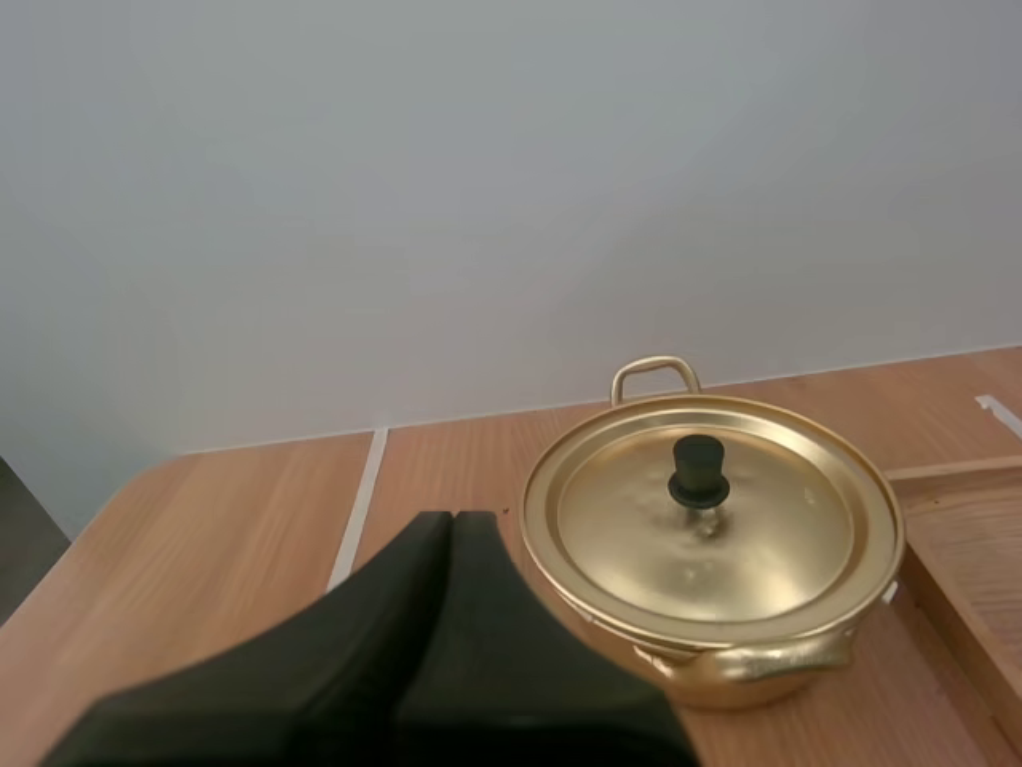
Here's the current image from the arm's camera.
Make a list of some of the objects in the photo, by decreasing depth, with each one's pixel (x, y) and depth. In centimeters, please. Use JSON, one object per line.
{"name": "wooden tray", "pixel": [963, 563], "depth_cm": 31.6}
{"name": "gold metal pot", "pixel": [740, 548], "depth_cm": 26.5}

